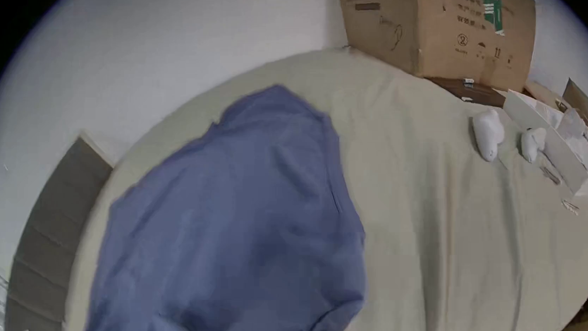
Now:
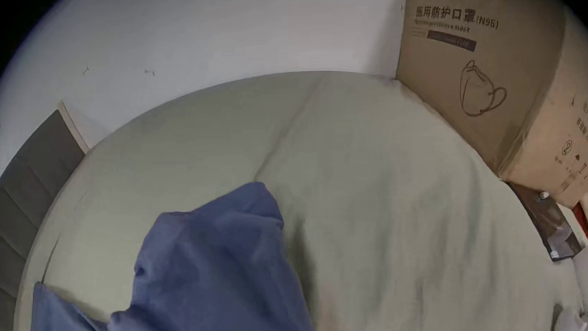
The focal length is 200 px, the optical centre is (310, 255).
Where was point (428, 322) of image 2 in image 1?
[355, 119]
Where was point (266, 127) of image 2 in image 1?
hidden
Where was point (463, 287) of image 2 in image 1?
[375, 109]
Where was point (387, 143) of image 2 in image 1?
[334, 80]
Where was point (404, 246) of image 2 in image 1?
[340, 105]
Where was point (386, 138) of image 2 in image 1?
[333, 78]
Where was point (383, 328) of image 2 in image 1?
[333, 123]
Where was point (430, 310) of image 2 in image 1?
[356, 116]
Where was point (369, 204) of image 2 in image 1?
[323, 99]
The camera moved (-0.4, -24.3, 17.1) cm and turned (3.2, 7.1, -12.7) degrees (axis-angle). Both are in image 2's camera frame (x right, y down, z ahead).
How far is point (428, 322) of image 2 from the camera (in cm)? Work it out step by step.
Same point in image 1: (355, 119)
Lens distortion: too large to triangulate
Estimated depth: about 13.2 cm
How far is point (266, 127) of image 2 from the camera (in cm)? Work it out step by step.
Same point in image 1: hidden, so can't triangulate
Estimated depth: about 26.8 cm
